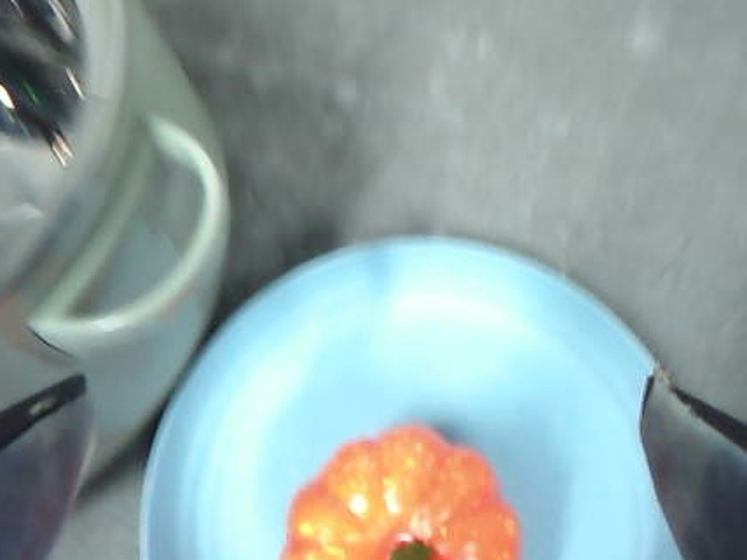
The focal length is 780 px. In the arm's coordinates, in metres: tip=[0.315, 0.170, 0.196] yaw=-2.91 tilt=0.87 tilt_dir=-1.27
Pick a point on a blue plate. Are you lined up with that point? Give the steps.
Blue plate: at (454, 335)
Going straight down, the gripper lands at: (395, 522)
Gap right in the image ≈ 0.023 m
Gap up in the image ≈ 0.082 m
Image right, in the arm's axes = (cos(yaw), sin(yaw)) = (cos(-2.91), sin(-2.91)) = (-0.973, -0.230)
Image up, in the arm's axes = (-sin(yaw), cos(yaw)) = (0.230, -0.973)
Move = gap right × image right + gap up × image up = 0.023 × (-0.973, -0.230) + 0.082 × (0.230, -0.973) = (-0.004, -0.085) m
Goal = tip + move = (0.315, 0.170) + (-0.004, -0.085) = (0.311, 0.085) m
Distance to move = √((-0.004)² + (-0.085)²) = 0.085 m
Lined up (within 0.02 m)? 0.085 ≥ 0.02, so no
